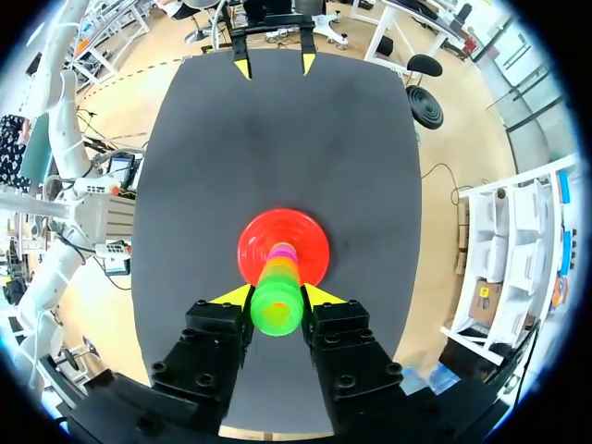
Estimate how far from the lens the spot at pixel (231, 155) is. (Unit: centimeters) about 38.5 cm
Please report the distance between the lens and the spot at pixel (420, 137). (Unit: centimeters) about 116.5 cm
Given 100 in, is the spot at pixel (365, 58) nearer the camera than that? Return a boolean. true
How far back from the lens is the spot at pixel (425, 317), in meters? about 1.038 m
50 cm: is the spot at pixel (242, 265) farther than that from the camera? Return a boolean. false
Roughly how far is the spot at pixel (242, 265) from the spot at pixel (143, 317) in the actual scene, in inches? about 13.5 in
